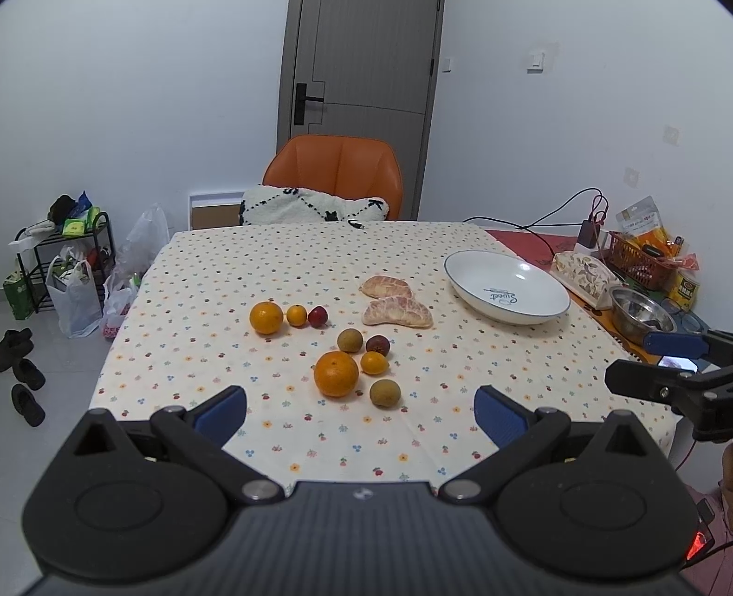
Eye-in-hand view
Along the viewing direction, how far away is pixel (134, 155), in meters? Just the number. 1.44
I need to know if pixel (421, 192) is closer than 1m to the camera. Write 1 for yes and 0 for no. 0
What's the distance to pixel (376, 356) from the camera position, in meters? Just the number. 0.35
